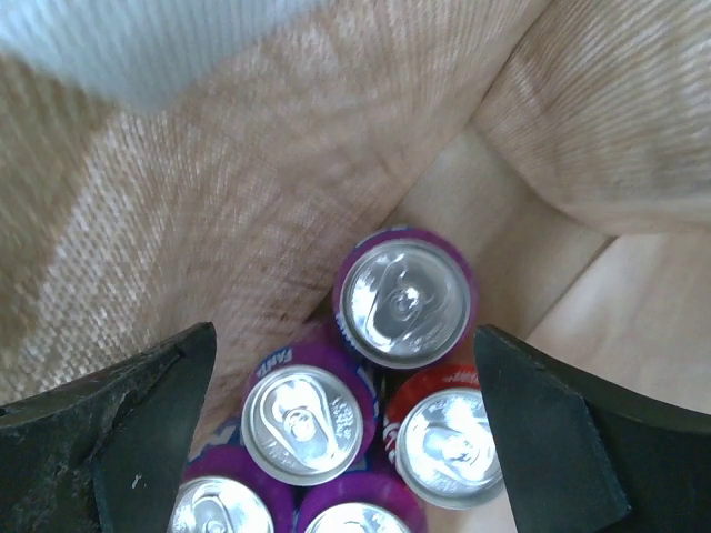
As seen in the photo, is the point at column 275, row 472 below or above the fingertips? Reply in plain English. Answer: The point at column 275, row 472 appears below the fingertips in the photo.
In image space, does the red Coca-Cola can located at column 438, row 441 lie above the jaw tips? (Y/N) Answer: N.
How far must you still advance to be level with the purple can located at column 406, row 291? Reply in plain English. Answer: Still 2.9cm.
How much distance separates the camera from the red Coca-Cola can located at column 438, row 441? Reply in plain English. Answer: Looks like 18.5cm.
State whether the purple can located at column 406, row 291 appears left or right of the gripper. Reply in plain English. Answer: My answer: right.
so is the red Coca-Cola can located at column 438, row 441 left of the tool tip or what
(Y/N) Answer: N
